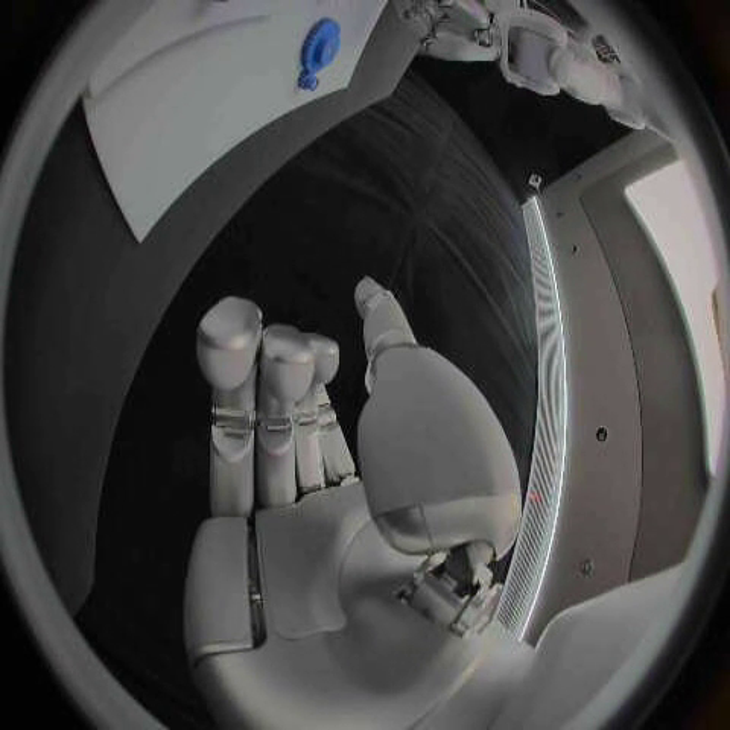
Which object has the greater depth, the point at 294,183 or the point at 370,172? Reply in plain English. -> From the camera's viewpoint, the farther of the point at 294,183 and the point at 370,172 is the point at 370,172.
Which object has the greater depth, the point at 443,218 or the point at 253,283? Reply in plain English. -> From the camera's viewpoint, the farther of the point at 443,218 and the point at 253,283 is the point at 443,218.
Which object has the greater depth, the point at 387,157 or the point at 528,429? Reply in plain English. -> From the camera's viewpoint, the farther of the point at 387,157 and the point at 528,429 is the point at 528,429.
